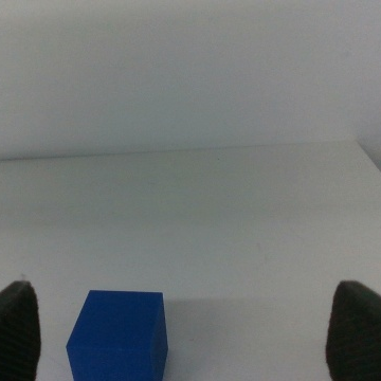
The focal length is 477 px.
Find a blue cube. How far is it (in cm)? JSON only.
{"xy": [119, 334], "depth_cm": 28.2}
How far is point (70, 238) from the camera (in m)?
0.467
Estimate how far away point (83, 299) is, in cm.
38.5
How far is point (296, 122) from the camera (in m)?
0.608
